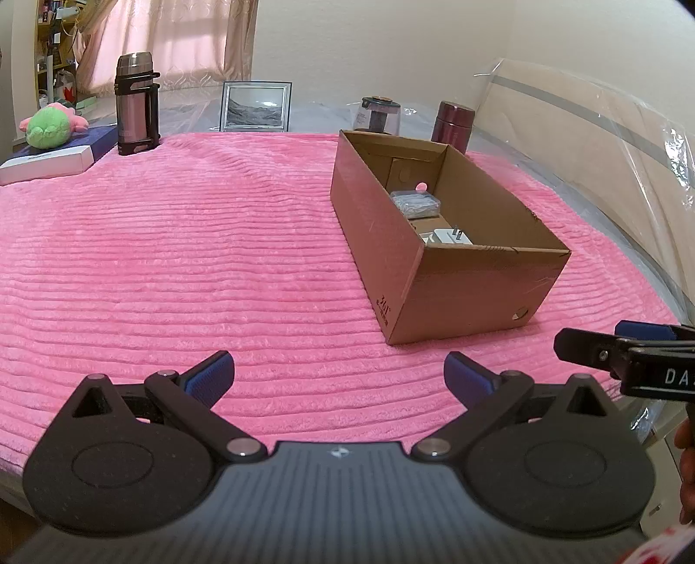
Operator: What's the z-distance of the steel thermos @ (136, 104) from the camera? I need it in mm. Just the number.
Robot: 641
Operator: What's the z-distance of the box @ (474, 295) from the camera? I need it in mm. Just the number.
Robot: 313
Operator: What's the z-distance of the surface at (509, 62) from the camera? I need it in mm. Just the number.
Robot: 1274
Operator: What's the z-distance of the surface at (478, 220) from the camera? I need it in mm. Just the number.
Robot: 488
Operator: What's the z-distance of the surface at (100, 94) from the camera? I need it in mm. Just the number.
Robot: 1573
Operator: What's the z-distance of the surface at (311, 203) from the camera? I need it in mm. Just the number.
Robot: 558
